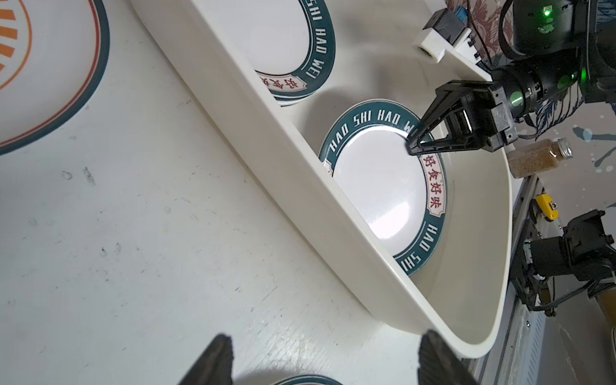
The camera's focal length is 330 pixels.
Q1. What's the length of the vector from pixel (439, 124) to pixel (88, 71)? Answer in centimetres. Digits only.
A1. 35.3

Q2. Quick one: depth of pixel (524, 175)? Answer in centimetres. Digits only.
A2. 70.1

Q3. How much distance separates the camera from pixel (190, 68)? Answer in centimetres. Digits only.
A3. 23.8

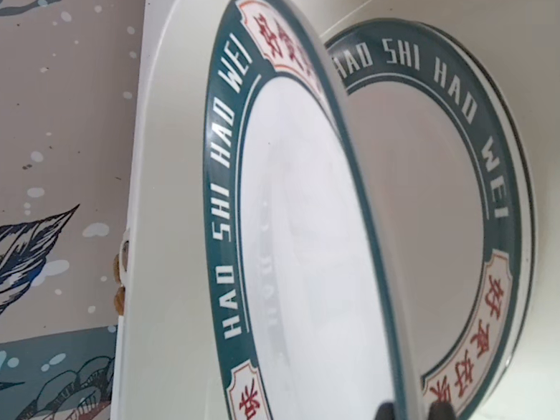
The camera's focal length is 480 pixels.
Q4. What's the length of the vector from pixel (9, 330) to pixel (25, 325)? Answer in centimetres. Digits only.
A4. 1.4

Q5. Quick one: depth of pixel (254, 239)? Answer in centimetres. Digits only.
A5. 21.4

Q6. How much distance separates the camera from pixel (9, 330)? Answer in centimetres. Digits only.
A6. 66.2

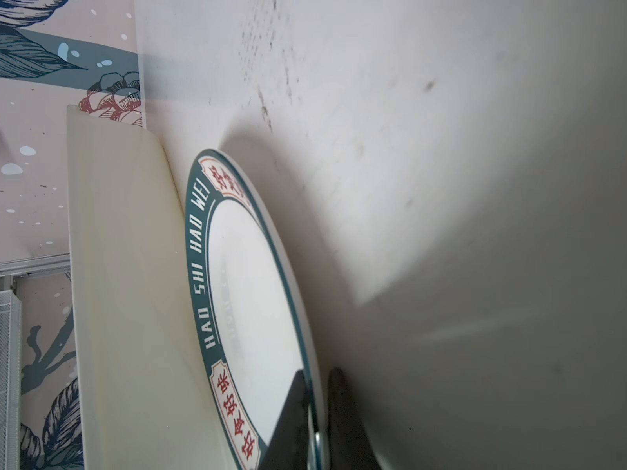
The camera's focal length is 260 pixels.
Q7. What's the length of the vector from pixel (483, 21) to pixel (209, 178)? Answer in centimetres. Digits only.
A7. 13.1

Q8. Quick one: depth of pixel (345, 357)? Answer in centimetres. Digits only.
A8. 8.8

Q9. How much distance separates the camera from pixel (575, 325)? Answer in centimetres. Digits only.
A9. 4.0

